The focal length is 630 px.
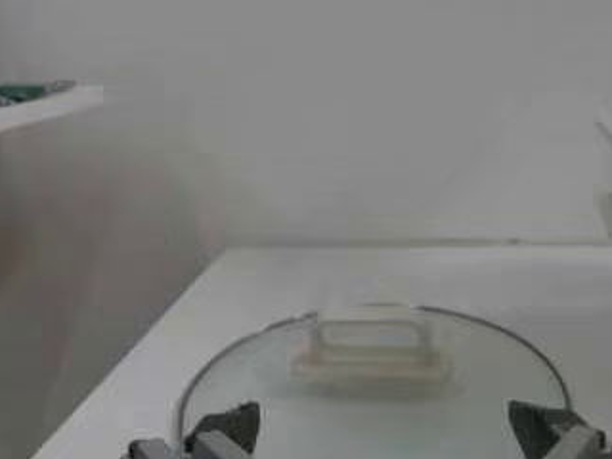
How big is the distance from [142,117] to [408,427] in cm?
53.3

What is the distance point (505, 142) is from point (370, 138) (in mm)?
155

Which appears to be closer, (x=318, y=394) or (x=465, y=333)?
(x=318, y=394)

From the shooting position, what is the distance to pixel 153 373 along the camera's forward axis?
0.526 metres

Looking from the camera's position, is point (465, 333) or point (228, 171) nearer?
point (465, 333)

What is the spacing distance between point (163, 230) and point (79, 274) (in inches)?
5.90

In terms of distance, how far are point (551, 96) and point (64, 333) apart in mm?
730

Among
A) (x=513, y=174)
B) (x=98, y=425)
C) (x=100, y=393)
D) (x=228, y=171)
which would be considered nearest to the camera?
(x=98, y=425)

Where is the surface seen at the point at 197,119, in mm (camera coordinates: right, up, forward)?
(-128, 131, 777)

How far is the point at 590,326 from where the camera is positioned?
0.532 metres

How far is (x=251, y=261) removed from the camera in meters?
0.758

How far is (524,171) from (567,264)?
0.119 meters

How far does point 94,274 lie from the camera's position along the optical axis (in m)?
0.883

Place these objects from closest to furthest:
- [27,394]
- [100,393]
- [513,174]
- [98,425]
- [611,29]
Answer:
[98,425], [100,393], [611,29], [513,174], [27,394]

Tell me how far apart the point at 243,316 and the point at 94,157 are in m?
0.343

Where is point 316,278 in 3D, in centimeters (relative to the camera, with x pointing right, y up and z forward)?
(1.3, -5.4, 68.9)

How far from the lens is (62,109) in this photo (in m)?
0.608

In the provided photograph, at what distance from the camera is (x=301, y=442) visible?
16.42 inches

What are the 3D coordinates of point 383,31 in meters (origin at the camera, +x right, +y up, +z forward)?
(0.086, 0.215, 0.694)

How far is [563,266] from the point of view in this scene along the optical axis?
2.147ft

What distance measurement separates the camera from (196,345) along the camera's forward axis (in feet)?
1.859

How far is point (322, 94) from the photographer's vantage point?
73.3cm

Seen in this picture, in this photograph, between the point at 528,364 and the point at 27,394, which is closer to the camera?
the point at 528,364
